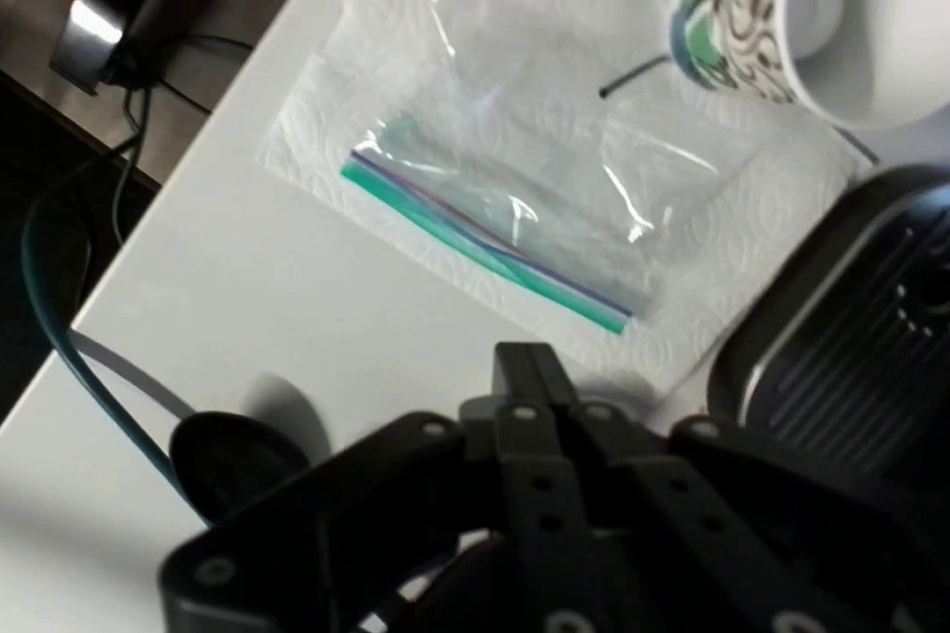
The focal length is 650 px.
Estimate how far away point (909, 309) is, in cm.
35.2
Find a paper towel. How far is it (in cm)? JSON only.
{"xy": [378, 58], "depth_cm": 31.9}
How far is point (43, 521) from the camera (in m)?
0.40
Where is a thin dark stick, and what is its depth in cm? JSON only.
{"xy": [644, 67], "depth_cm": 33.3}
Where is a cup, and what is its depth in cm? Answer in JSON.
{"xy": [855, 58], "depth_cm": 27.6}
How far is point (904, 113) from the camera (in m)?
0.24
